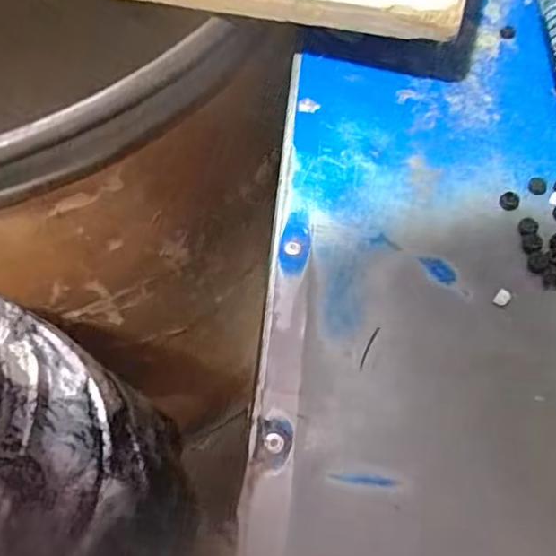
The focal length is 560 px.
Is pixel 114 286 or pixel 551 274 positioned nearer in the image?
pixel 551 274

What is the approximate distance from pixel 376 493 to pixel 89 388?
191 millimetres

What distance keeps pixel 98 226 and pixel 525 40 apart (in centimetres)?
26.4

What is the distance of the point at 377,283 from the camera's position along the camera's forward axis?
0.239 meters

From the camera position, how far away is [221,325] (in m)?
0.536

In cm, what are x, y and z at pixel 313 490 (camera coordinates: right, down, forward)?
(1.2, 7.4, 19.6)

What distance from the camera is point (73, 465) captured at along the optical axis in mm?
313

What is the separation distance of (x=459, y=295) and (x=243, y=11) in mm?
173

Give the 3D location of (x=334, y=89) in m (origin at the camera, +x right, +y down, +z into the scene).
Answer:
(0.030, -0.100, 0.293)

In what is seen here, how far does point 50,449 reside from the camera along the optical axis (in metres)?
0.302

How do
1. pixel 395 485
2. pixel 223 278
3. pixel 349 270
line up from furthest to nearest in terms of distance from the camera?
pixel 223 278
pixel 349 270
pixel 395 485

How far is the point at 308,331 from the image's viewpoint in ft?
0.743

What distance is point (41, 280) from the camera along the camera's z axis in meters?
0.343

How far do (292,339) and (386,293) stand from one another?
0.150ft

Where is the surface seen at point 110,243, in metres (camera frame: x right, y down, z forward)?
(-0.103, -0.021, 0.345)

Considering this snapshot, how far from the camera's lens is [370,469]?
20.0cm

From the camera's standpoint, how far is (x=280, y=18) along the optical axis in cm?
27.4

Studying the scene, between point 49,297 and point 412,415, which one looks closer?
point 412,415

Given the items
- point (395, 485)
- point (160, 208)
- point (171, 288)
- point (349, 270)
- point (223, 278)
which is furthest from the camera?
point (223, 278)

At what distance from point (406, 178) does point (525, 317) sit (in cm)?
8.5

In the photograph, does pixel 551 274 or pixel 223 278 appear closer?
pixel 551 274

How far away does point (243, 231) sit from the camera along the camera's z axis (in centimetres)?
44.5

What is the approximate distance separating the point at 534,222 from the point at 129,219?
0.225 metres
